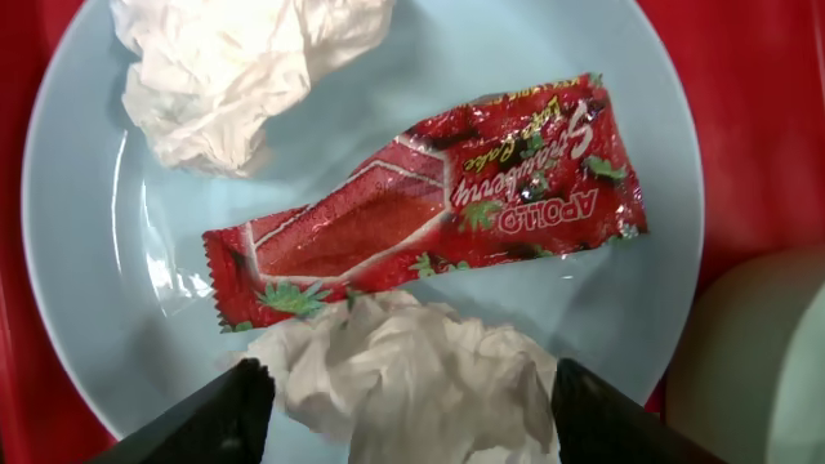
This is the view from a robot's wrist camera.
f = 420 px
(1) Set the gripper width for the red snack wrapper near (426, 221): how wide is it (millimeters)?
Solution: Around 42 millimeters
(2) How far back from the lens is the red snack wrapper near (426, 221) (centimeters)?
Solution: Around 12.2 centimeters
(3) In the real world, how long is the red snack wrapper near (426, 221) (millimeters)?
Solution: Around 132 millimeters
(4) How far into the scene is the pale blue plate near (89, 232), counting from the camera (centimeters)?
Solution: Around 10.9 centimeters
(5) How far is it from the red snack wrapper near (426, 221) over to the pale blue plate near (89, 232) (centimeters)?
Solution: Around 9.0 centimeters
